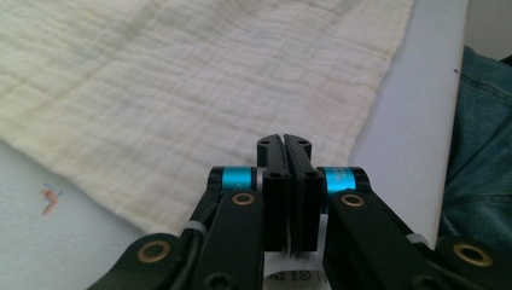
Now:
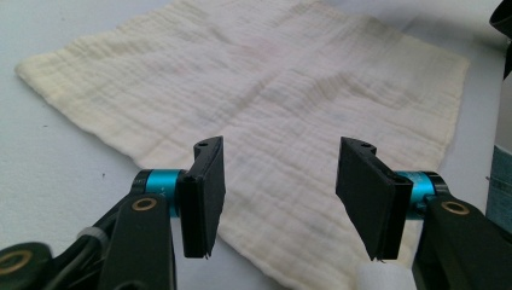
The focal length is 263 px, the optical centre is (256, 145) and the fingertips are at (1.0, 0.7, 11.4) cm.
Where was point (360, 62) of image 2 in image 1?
out of view
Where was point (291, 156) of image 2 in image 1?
[194, 89]
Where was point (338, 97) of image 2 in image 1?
[262, 9]
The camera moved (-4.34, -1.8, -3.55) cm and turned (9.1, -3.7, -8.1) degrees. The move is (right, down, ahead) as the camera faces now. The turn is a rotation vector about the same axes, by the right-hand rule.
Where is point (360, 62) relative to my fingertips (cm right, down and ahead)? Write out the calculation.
In image 1: out of view, so can't triangulate
Depth ≈ 25.3 cm
Right of the camera = (x − centre x) × depth ÷ focal length = (360 − 256) × 25.3 ÷ 263 = 10.0 cm
Down from the camera = (y − centre y) × depth ÷ focal length = (62 − 145) × 25.3 ÷ 263 = -8.0 cm
Offset = (right, down, depth) − fingertips = (10.0, -8.0, 25.3) − (1.0, 0.7, 11.4) = (9.0, -8.7, 13.9) cm
Would the fingertips close on that exact spot? no
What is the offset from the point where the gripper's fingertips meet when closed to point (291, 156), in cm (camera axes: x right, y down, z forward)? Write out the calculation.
In image 1: (194, 89)
Lens distortion: small
Without the rotation = (194, 89) rotated by (-9.1, 3.7, 8.1) degrees = (218, 125)
Parallax in x = 218 − 291 = -73 px
Pixels from centre = 218 − 256 = -38 px
Depth = (focal length × move right − pixels from centre × move ahead) ÷ parallax = (263 × (-4.34) − (-38) × (-3.55)) ÷ (-73) = (-1141.42 − 134.9) ÷ (-73) = -1276.32 ÷ (-73) = 17.5 cm
Right of the camera = (x − centre x) × depth ÷ focal length = (291 − 256) × 17.5 ÷ 263 = 2.3 cm
Down from the camera = (y − centre y) × depth ÷ focal length = (156 − 145) × 17.5 ÷ 263 = 0.7 cm
Offset = (right, down, depth) − fingertips = (2.3, 0.7, 17.5) − (1.0, 0.7, 11.4) = (1.3, 0.0, 6.1) cm
Would the fingertips close on that exact spot? no
